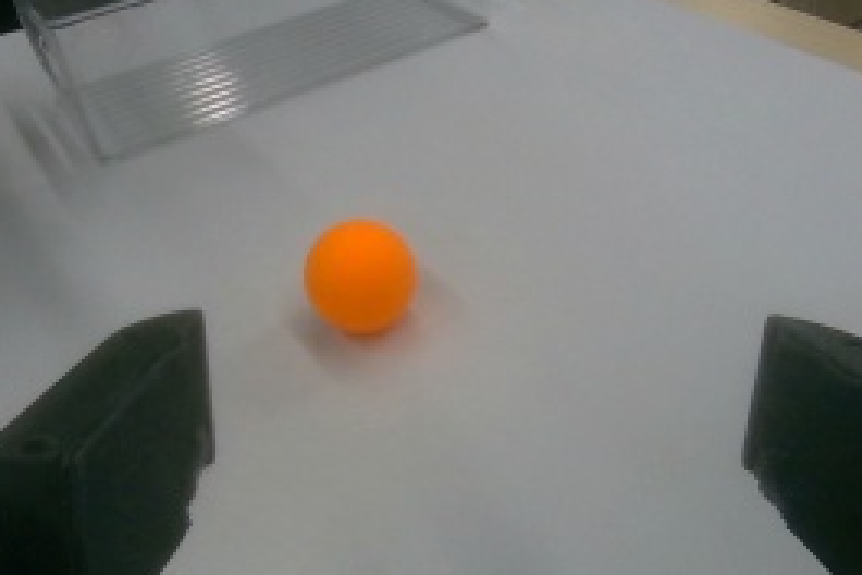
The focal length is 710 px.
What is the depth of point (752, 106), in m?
0.368
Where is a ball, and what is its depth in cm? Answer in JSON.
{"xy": [360, 279], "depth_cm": 24.1}
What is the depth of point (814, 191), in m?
0.316
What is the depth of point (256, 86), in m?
0.385
